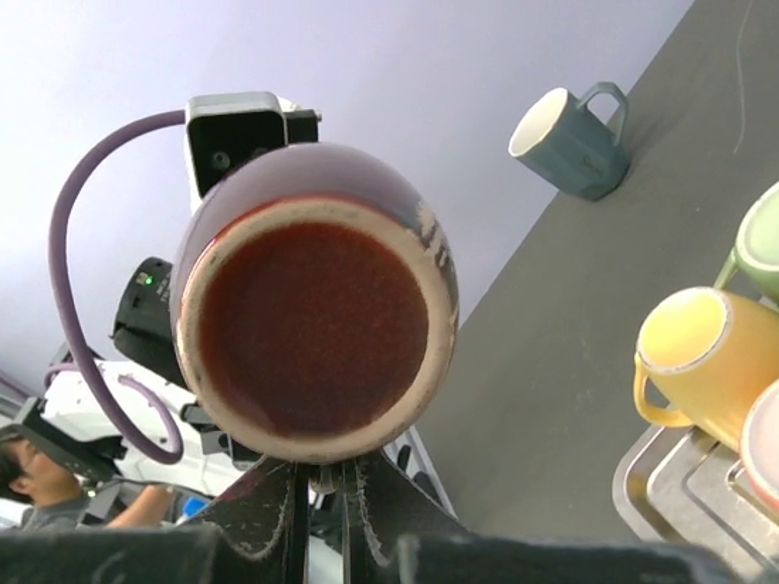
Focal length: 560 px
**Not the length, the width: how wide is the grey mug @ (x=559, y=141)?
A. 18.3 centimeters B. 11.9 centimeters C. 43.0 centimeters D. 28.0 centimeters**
B

